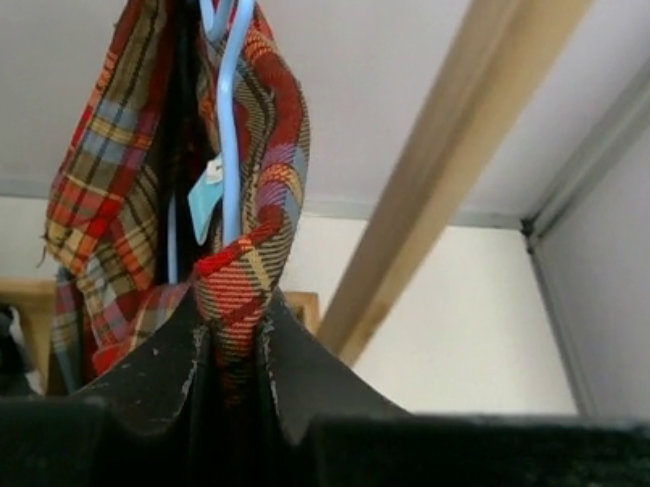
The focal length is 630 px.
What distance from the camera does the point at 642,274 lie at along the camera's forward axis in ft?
2.274

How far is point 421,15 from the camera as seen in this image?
594 millimetres

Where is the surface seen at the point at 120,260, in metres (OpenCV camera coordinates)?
(-0.074, 0.006, 0.221)

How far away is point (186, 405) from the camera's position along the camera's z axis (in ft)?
0.244

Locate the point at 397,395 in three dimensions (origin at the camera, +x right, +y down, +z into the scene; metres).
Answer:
(0.074, 0.158, 0.687)

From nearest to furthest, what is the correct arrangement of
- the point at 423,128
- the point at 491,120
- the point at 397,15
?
the point at 491,120 → the point at 423,128 → the point at 397,15

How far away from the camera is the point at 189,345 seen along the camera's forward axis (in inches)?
3.79

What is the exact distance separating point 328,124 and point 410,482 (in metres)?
0.690

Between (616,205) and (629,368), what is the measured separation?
17.4cm

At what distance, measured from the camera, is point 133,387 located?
79 millimetres

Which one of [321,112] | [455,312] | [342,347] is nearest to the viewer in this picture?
[342,347]

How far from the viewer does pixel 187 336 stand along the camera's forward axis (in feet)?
0.328

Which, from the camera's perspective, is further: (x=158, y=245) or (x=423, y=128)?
(x=423, y=128)

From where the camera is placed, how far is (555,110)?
28.27 inches

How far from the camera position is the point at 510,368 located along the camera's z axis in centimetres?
73.6

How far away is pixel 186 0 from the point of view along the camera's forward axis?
19.2cm

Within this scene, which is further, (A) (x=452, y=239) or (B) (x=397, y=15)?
(A) (x=452, y=239)

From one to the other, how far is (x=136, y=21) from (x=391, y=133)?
0.554m

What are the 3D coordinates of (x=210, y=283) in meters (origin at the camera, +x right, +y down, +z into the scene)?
(-0.019, 0.007, 0.106)

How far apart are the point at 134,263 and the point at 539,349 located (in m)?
0.631

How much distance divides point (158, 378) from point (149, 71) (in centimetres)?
14.4

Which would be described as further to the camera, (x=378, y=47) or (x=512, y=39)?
(x=378, y=47)

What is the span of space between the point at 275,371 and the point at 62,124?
66.1 cm
